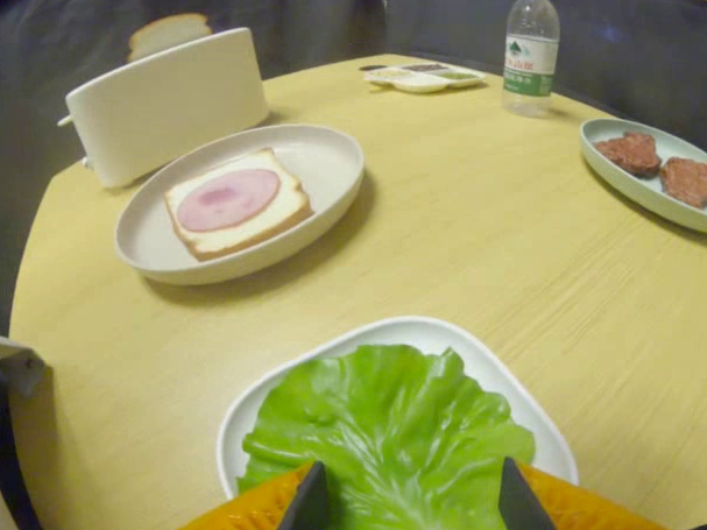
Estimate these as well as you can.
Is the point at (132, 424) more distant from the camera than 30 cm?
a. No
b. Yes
a.
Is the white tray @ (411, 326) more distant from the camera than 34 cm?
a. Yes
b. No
b.
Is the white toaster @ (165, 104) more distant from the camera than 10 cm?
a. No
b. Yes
b.
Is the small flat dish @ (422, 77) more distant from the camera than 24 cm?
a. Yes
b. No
a.
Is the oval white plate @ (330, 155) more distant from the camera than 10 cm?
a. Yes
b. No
a.
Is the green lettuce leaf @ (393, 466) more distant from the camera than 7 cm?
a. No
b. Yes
b.
